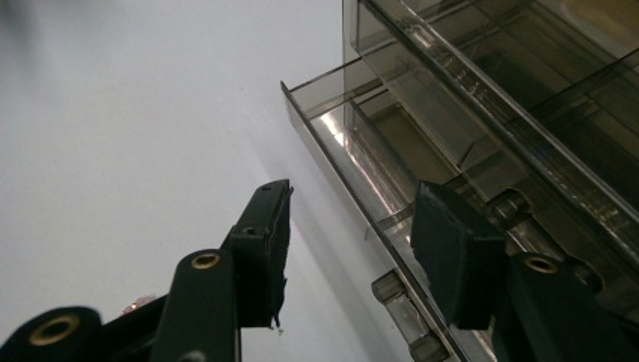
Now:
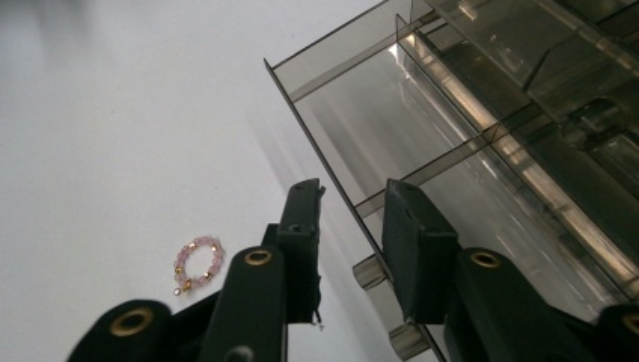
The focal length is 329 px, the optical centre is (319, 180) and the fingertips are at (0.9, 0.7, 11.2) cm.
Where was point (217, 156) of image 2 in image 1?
[165, 211]
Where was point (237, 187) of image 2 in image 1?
[184, 244]
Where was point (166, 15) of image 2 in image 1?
[115, 61]
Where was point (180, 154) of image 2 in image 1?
[126, 208]
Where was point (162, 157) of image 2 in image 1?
[107, 211]
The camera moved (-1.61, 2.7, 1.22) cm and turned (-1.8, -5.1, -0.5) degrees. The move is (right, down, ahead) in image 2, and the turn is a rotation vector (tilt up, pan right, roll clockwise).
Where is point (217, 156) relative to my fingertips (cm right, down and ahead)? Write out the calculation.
In image 1: (165, 211)
Lens distortion: small
With the camera's turn undone = (165, 211) rotated by (1.8, 5.1, 0.5) degrees = (199, 198)
Parallax in y = 198 - 156 = 42 px
Pixels from centre = 198 - 180 = 18 px
Depth = (focal length × move down - pixels from centre × move ahead) / parallax = (329 × 2.7 - 18 × 1.22) / 42 = (888.3 - 21.96) / 42 = 866.34 / 42 = 20.6 cm
Right of the camera = (x - centre x) × depth / focal length = (217 - 319) × 20.6 / 329 = -6.4 cm
Down from the camera = (y - centre y) × depth / focal length = (156 - 180) × 20.6 / 329 = -1.5 cm
Offset = (right, down, depth) - fingertips = (-6.4, -1.5, 20.6) - (0.9, 0.7, 11.2) = (-7.3, -2.2, 9.4) cm
Between the fingers? no
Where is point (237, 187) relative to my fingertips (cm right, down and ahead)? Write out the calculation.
In image 1: (184, 244)
Lens distortion: small
With the camera's turn undone = (184, 244) rotated by (1.8, 5.1, 0.5) degrees = (217, 230)
Parallax in y = 230 - 187 = 43 px
Pixels from centre = 230 - 180 = 50 px
Depth = (focal length × move down - pixels from centre × move ahead) / parallax = (329 × 2.7 - 50 × 1.22) / 43 = (888.3 - 61) / 43 = 827.3 / 43 = 19.2 cm
Right of the camera = (x - centre x) × depth / focal length = (237 - 319) × 19.2 / 329 = -4.8 cm
Down from the camera = (y - centre y) × depth / focal length = (187 - 180) × 19.2 / 329 = 0.4 cm
Offset = (right, down, depth) - fingertips = (-4.8, 0.4, 19.2) - (0.9, 0.7, 11.2) = (-5.7, -0.3, 8.0) cm
Between the fingers? no
